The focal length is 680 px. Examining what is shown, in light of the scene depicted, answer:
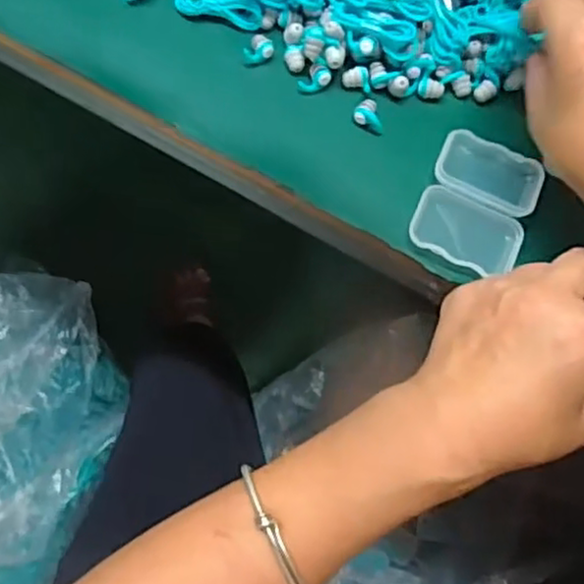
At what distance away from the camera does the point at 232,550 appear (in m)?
0.281

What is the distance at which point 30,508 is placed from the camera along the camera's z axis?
76.3 centimetres

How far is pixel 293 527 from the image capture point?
28.3cm

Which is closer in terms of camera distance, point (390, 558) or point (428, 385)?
point (428, 385)

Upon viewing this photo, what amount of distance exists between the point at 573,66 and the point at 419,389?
15.7 centimetres

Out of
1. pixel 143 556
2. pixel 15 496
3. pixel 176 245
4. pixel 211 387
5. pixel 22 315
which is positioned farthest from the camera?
pixel 176 245

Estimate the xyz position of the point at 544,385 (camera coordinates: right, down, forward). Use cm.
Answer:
(10.3, 3.8, 29.3)

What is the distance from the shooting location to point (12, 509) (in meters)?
0.751

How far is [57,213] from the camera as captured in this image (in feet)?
3.749

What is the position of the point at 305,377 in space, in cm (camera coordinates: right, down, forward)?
(1.5, 10.8, 89.9)

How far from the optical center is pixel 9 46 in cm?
37.5

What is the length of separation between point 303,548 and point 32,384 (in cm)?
50.5

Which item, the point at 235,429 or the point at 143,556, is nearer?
the point at 143,556

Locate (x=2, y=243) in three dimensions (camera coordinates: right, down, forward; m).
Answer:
(-0.481, -0.081, 1.100)

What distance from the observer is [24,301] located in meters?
0.682

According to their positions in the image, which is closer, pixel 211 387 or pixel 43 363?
pixel 211 387

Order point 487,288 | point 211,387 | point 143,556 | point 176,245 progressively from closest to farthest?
1. point 143,556
2. point 487,288
3. point 211,387
4. point 176,245

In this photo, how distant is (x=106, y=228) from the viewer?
117.1cm

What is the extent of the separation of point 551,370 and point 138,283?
3.186 ft

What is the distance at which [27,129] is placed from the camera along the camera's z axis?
3.703ft

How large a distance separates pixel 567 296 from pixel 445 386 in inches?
2.62

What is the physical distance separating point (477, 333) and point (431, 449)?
5.8 centimetres

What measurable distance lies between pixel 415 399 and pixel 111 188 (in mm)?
967
